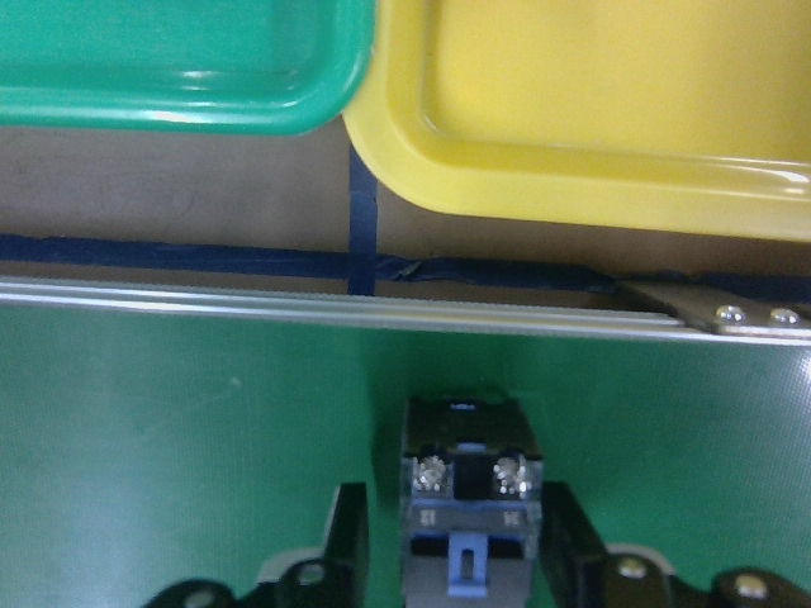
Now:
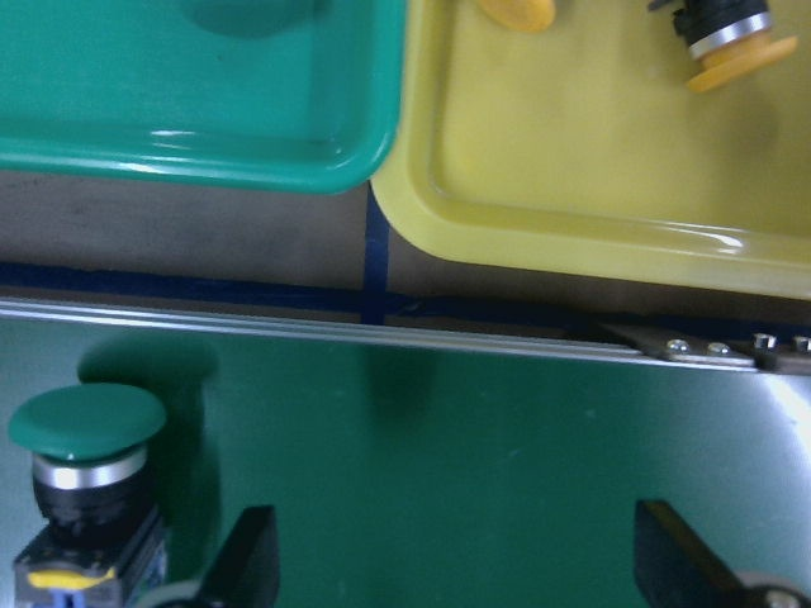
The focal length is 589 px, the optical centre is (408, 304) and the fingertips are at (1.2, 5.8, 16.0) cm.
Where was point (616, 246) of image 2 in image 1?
[652, 189]
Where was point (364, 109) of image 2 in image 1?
[330, 27]
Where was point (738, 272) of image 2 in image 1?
[807, 218]
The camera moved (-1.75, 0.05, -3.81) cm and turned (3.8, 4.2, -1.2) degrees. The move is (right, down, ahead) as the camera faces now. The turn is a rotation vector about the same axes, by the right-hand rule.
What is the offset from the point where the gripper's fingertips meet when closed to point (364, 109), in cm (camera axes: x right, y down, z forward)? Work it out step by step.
Same point in image 1: (330, 27)
Lens distortion: small
Without the rotation = (330, 27) rotated by (-3.8, -4.2, 1.2) degrees = (294, 68)
Parallax in x = 294 − 364 = -70 px
Pixels from centre = 294 − 408 = -114 px
Depth = (focal length × move right − pixels from centre × move ahead) / parallax = (589 × (-1.75) − (-114) × (-3.81)) / (-70) = (-1030.75 − 434.34) / (-70) = -1465.09 / (-70) = 20.9 cm
Right of the camera = (x − centre x) × depth / focal length = (364 − 408) × 20.9 / 589 = -1.6 cm
Down from the camera = (y − centre y) × depth / focal length = (109 − 304) × 20.9 / 589 = -6.9 cm
Offset = (right, down, depth) − fingertips = (-1.6, -6.9, 20.9) − (1.2, 5.8, 16.0) = (-2.8, -12.7, 4.9) cm
Between the fingers? no
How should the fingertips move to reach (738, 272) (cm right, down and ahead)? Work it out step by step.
Same point in image 1: (807, 218)
Lens distortion: small, but the shift is too small to rely on once the turn is undone
Depth by eye ≈ 23.0 cm
Right of the camera = (x − centre x) × depth / focal length = (738 − 408) × 23.0 / 589 = 12.9 cm
Down from the camera = (y − centre y) × depth / focal length = (272 − 304) × 23.0 / 589 = -1.2 cm
Offset = (right, down, depth) − fingertips = (12.9, -1.2, 23.0) − (1.2, 5.8, 16.0) = (11.7, -7.0, 7.0) cm
Between the fingers? no
